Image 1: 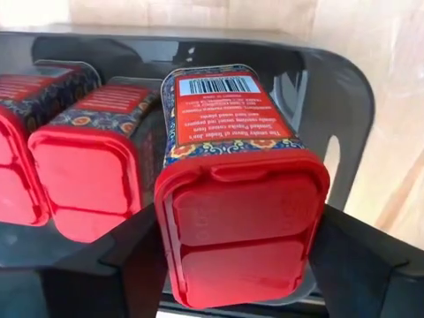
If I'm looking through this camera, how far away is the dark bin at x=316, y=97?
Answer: That's 16.2 cm.
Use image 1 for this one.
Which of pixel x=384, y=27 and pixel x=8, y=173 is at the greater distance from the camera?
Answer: Pixel x=384, y=27 is more distant.
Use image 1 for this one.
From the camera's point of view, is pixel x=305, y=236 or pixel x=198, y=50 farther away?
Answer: Pixel x=198, y=50 is further.
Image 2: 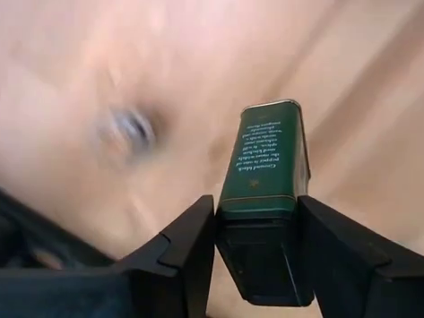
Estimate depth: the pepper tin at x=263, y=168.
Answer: About 10.7 cm.
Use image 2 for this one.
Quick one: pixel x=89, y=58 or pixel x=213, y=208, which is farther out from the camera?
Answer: Pixel x=89, y=58 is the farther one.
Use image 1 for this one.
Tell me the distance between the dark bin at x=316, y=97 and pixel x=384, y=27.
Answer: My estimate is 4.9 cm.
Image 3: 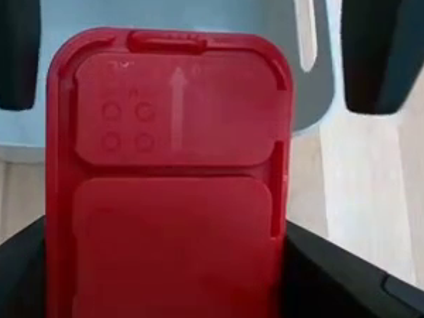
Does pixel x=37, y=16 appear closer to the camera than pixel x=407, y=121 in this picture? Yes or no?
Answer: Yes
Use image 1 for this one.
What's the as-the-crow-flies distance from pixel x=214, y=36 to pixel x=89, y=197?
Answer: That's roughly 10.8 cm.
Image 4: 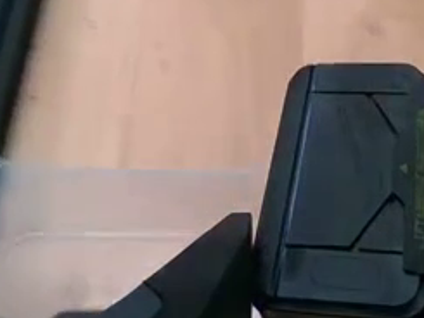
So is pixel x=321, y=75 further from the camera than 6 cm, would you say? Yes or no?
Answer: Yes
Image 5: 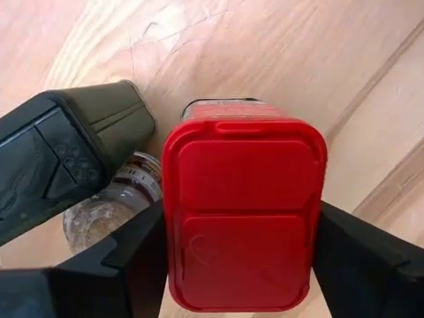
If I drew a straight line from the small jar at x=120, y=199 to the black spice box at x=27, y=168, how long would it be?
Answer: About 4.0 cm, straight-line.
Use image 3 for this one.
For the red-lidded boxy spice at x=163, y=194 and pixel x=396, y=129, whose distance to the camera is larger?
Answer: Pixel x=396, y=129, it's more distant.
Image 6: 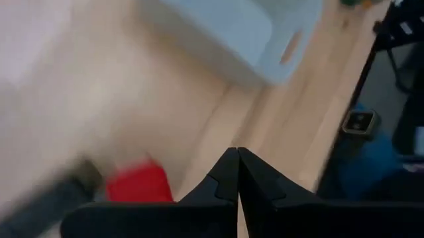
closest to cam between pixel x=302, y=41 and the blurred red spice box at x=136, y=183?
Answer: Looks like the blurred red spice box at x=136, y=183.
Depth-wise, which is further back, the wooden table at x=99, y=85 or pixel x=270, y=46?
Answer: That would be pixel x=270, y=46.
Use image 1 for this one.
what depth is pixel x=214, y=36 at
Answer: About 16.1 cm.
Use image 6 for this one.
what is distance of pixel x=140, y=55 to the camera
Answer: 24.7 cm.
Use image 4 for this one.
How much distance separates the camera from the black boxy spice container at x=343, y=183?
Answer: The depth is 9.7 cm.
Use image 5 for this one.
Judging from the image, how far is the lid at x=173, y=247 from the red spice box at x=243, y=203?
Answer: Around 2.6 cm.
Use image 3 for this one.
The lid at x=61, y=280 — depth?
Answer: Close to 8.0 cm.
